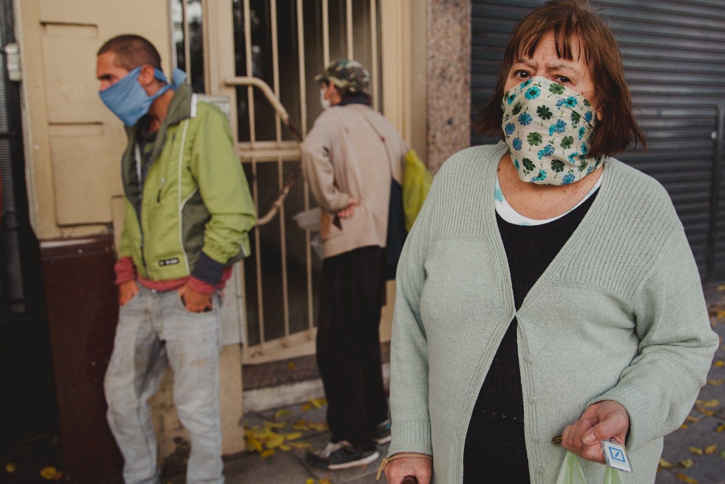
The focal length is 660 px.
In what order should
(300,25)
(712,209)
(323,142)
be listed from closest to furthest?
(323,142), (300,25), (712,209)

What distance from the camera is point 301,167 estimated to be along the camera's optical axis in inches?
160

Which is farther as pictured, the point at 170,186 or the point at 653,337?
the point at 170,186

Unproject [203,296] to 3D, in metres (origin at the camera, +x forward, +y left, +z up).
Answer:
(2.98, 0.72, -0.25)

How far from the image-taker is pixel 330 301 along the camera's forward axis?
145 inches

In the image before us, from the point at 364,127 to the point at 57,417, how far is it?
242cm

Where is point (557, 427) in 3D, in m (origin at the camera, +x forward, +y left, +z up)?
(1.49, -0.44, -0.42)

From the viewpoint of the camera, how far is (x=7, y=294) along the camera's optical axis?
3.67m

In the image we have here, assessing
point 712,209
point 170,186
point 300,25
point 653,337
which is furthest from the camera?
point 712,209

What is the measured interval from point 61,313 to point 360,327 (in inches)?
61.3

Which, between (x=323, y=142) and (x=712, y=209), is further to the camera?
(x=712, y=209)

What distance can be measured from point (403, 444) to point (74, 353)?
88.3 inches

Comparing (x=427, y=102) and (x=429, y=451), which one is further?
(x=427, y=102)

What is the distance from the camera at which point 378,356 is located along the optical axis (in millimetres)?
3805

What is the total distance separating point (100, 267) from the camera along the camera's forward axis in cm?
332

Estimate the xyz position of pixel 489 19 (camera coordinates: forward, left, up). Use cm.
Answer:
(548, -104, 183)

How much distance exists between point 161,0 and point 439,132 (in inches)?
88.0

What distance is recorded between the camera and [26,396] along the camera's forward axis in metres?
3.72

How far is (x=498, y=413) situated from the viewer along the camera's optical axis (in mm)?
1542

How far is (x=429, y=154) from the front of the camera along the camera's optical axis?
4845 millimetres

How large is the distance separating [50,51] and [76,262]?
3.37ft

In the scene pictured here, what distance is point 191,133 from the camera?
117 inches

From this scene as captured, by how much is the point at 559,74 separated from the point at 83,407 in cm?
287
